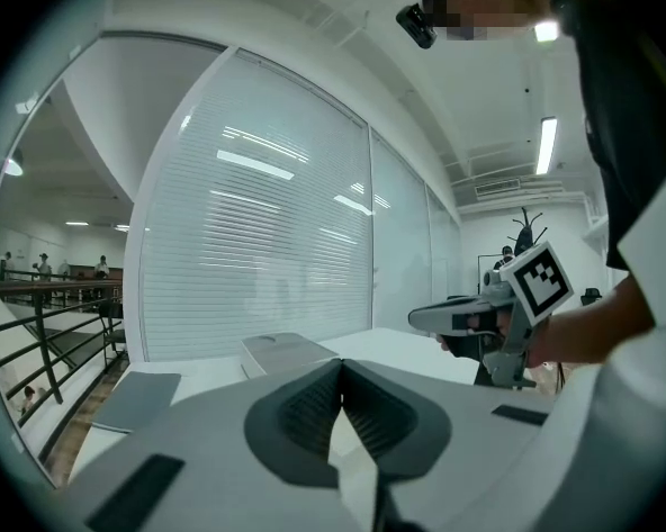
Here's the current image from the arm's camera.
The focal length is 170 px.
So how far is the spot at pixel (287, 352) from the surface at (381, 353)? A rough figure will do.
0.39 metres
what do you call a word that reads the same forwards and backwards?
a palindrome
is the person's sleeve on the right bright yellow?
no, it's dark, more like black
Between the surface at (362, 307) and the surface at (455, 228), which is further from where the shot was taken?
the surface at (455, 228)
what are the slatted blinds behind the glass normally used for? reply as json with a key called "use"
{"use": "blocking light and giving privacy"}
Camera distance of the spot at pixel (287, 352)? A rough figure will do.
0.40 metres
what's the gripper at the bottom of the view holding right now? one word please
nothing
